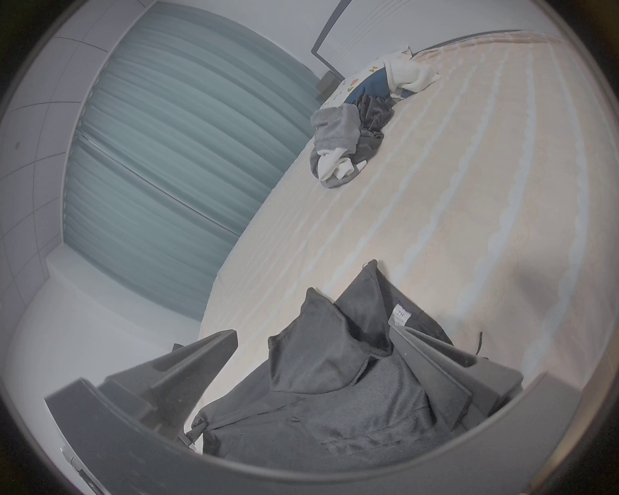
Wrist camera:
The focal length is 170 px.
the spot at pixel (161, 181) z-depth:
119.8 centimetres
measured depth of the spot at pixel (389, 228):
21.4 centimetres
the spot at pixel (379, 280) distance from lens:
18.3 centimetres
the spot at pixel (412, 136) z distance from camera:
25.4 centimetres
closer: the spot at pixel (456, 292) or the spot at pixel (268, 298):
the spot at pixel (456, 292)
3D dist the spot at pixel (412, 136) to the spot at pixel (268, 298):
47.0 centimetres
the spot at pixel (227, 272) distance from the spot at pixel (456, 292):
116.4 centimetres
